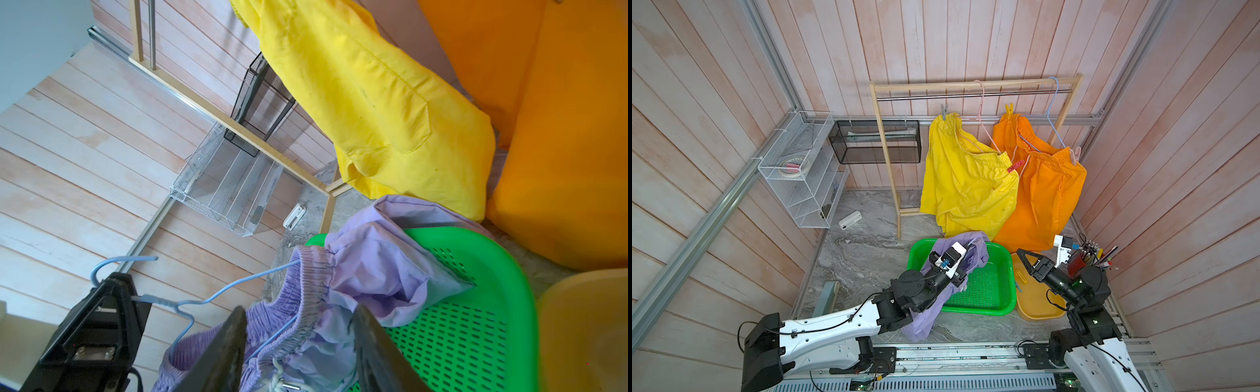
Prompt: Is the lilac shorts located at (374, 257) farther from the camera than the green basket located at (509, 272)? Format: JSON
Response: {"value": true}

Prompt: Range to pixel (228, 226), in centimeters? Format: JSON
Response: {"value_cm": 81.5}

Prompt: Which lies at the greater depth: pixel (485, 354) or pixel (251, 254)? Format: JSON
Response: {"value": "pixel (251, 254)"}

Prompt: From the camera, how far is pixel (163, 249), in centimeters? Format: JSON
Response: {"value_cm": 74.6}

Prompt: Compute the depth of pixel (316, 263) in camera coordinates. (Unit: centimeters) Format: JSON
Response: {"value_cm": 24.3}

